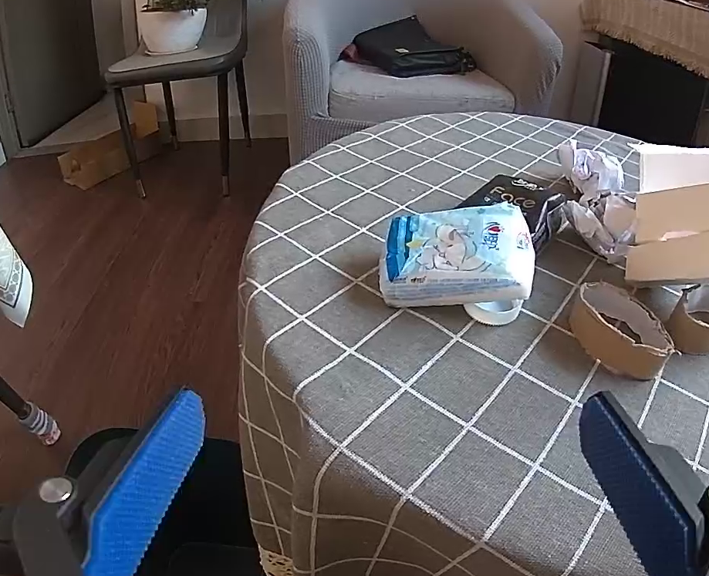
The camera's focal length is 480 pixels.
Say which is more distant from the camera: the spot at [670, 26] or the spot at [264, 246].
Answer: The spot at [670, 26].
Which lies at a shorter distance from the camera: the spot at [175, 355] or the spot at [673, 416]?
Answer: The spot at [673, 416].
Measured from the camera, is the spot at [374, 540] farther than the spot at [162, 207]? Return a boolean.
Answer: False
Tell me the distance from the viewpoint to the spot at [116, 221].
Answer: 131.8 cm.
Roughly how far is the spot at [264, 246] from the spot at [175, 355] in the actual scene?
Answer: 72.0 cm.
